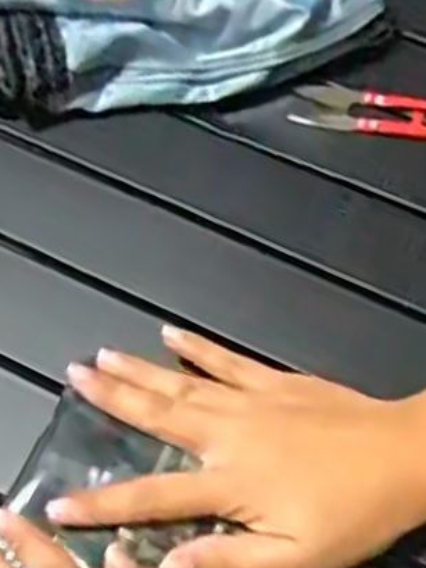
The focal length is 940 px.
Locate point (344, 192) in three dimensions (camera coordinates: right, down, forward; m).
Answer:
(0.072, -0.050, 0.515)

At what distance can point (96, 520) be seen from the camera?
0.396 metres

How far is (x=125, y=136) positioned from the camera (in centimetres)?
53.2

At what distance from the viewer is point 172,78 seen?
53.7 cm

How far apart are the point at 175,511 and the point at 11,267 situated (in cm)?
16.6

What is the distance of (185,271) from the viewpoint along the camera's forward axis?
19.28 inches

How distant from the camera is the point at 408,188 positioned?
51.2cm

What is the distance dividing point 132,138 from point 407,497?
10.26 inches

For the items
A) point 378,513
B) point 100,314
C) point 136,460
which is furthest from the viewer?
point 100,314

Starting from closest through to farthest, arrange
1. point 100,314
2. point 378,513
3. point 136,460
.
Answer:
1. point 378,513
2. point 136,460
3. point 100,314

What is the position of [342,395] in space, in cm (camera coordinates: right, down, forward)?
(5.7, 4.9, 41.6)

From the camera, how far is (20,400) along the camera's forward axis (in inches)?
17.74

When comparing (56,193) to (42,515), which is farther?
(56,193)

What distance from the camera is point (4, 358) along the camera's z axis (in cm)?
46.7

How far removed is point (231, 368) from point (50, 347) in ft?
0.307

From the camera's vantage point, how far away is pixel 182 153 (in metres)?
0.531

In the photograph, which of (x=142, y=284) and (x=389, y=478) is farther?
(x=142, y=284)

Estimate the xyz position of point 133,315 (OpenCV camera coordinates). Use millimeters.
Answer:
(-39, 16, 470)

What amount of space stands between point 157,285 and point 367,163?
0.137 meters

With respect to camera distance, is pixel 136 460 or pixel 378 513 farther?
pixel 136 460

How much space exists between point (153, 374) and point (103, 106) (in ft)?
0.570

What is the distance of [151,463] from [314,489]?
0.078 meters

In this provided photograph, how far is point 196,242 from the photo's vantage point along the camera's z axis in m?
0.496
